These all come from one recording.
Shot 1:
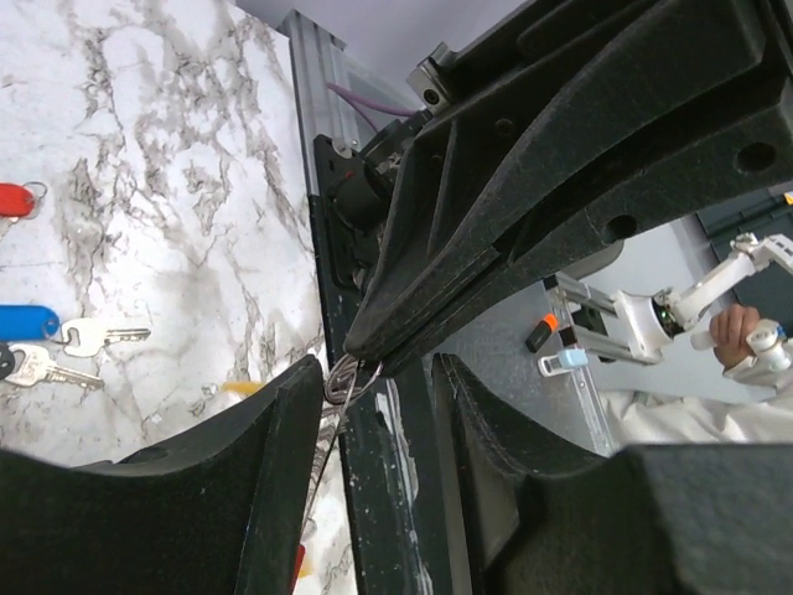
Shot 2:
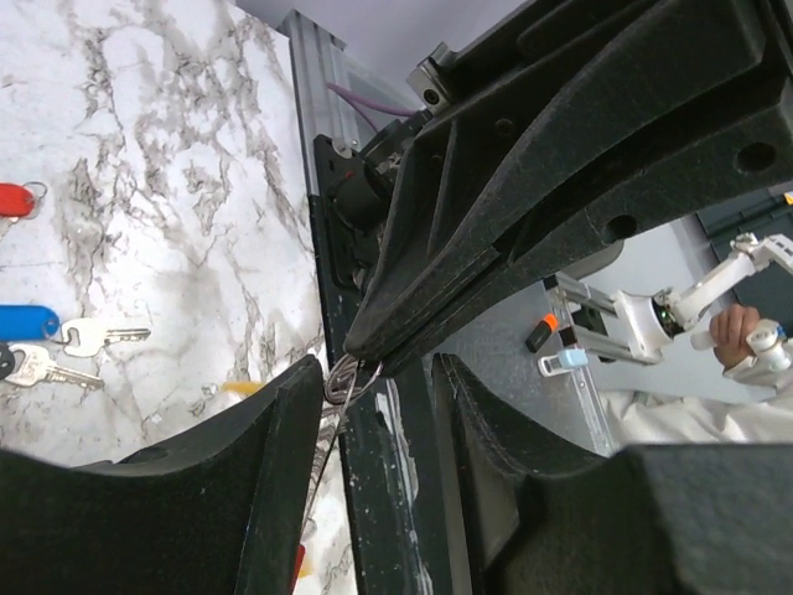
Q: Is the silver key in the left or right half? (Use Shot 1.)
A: left
